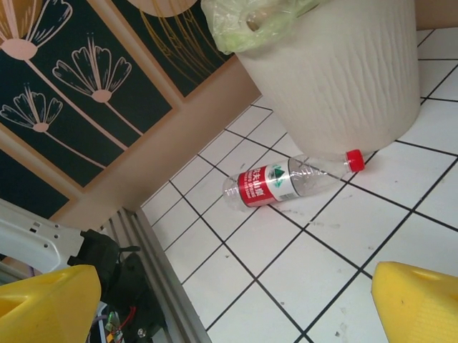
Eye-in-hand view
the bottle length:
224 mm.
the bottle width estimate:
62 mm.
the bottle distance from viewpoint:
428 mm.
